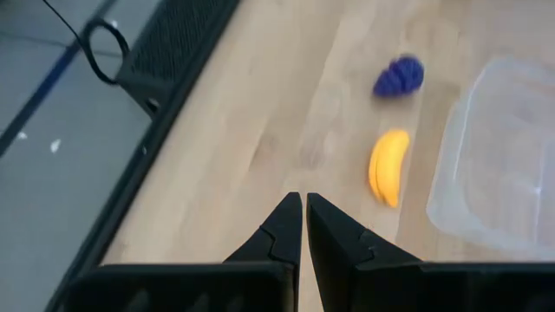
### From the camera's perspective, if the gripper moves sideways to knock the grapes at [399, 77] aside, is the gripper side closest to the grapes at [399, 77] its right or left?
Right

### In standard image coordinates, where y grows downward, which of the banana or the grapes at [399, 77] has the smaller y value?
The grapes

